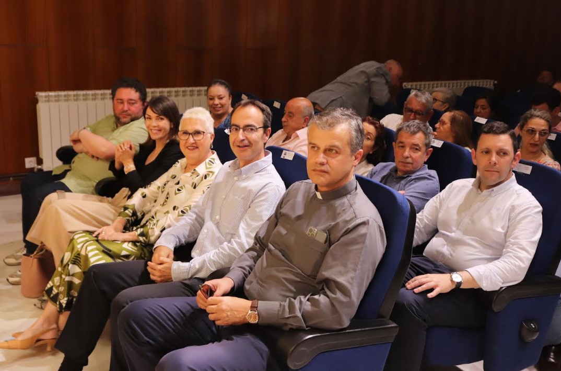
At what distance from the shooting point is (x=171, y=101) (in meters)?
3.30

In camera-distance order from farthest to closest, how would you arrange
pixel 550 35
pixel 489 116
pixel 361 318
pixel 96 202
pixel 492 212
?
pixel 550 35, pixel 489 116, pixel 96 202, pixel 492 212, pixel 361 318

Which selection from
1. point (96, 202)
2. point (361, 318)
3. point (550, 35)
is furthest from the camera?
point (550, 35)

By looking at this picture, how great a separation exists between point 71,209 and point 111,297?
0.90 metres

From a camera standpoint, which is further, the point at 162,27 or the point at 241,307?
the point at 162,27

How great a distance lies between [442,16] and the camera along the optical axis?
7.88m

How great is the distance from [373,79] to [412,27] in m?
2.58

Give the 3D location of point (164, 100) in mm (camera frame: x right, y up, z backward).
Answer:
(-635, 465, -3295)

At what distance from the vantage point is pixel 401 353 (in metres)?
2.23

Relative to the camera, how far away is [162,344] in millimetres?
2090

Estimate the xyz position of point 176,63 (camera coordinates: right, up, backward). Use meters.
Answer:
(-1.03, 1.20, -5.91)

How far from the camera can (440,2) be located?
7793 mm

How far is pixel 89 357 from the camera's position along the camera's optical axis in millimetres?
2777

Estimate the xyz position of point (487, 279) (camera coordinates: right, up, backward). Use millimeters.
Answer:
(760, -344, -2207)

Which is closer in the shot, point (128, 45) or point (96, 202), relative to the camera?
point (96, 202)

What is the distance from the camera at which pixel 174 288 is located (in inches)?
91.8

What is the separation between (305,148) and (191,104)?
249 cm

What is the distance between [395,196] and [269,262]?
0.49 meters

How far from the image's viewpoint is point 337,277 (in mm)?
1839

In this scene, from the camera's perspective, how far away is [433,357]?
7.38 feet

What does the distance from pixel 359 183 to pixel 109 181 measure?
193 centimetres

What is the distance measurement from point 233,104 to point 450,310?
352 cm

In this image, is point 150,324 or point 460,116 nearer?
point 150,324
